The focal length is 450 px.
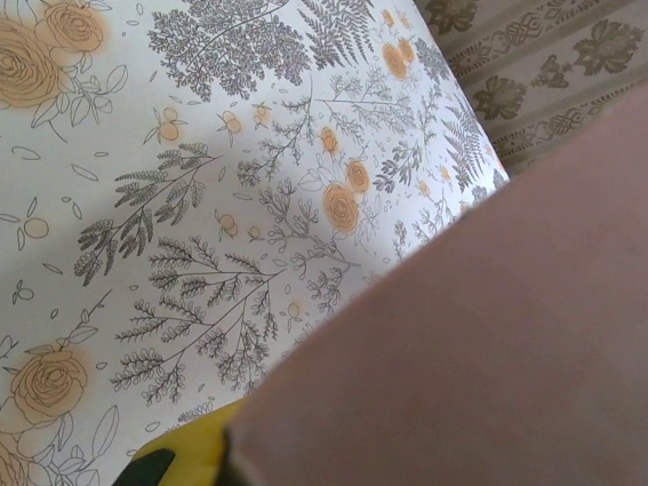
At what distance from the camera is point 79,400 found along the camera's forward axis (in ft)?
0.605

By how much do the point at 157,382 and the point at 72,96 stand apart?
14.4 centimetres

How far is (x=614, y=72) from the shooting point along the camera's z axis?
21.62 inches

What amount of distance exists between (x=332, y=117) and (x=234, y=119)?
103 mm

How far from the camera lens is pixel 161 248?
0.747 feet

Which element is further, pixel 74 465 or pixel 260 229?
pixel 260 229

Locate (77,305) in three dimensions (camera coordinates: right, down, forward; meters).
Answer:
(-0.108, 0.027, 0.192)

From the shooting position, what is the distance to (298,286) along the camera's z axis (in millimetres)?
290

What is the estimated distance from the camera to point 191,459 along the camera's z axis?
0.063 meters

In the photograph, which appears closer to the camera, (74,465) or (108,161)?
(74,465)

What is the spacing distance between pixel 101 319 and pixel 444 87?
19.10 inches

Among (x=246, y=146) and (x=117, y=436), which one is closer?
(x=117, y=436)

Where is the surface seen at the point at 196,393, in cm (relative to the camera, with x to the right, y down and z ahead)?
(-6.4, 7.5, 22.2)

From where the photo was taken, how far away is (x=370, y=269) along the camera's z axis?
13.77 inches

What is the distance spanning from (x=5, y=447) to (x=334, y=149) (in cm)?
27.5

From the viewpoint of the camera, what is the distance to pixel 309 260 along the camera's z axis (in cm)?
30.4

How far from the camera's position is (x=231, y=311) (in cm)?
24.8
